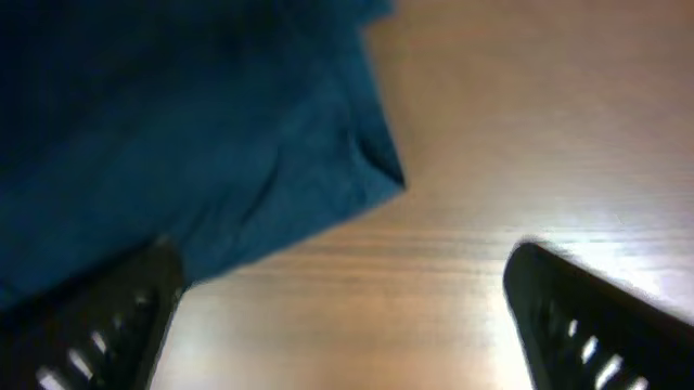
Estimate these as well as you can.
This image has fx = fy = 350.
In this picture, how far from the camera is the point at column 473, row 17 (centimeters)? 18.2
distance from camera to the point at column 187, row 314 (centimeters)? 25.4
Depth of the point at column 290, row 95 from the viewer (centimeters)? 20.2
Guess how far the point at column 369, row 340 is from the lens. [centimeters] 24.2
